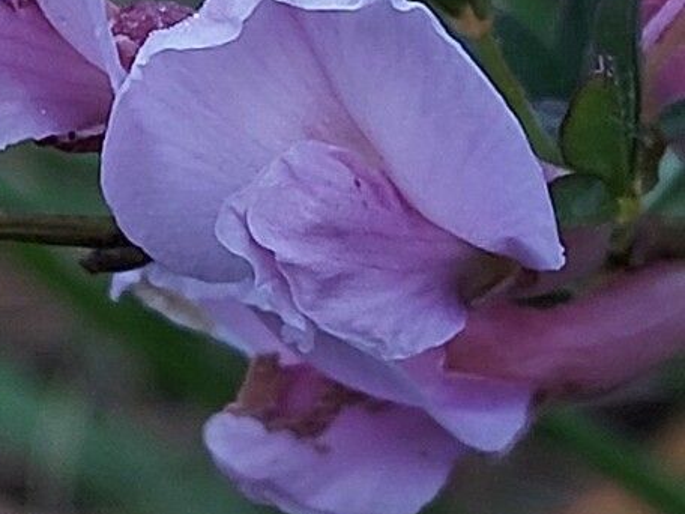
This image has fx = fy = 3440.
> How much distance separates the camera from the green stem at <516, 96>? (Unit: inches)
4.9
